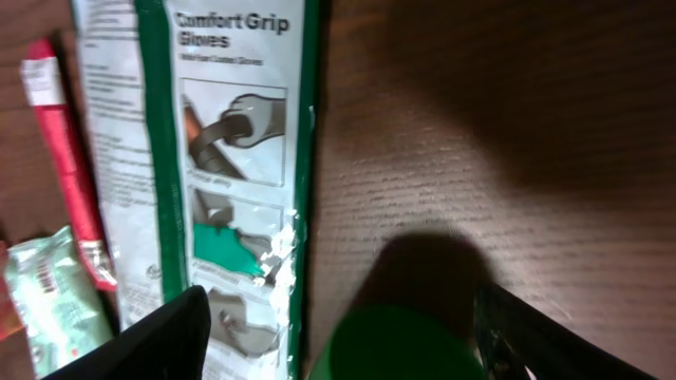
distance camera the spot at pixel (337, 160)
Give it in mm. About 140 millimetres.
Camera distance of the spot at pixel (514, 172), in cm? About 11.5 centimetres.
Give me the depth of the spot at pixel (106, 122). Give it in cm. About 17.2 centimetres.
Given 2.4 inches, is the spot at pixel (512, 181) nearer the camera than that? No.
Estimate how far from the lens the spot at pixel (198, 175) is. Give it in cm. About 15.3 centimetres.
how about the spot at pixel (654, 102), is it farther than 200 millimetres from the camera No.
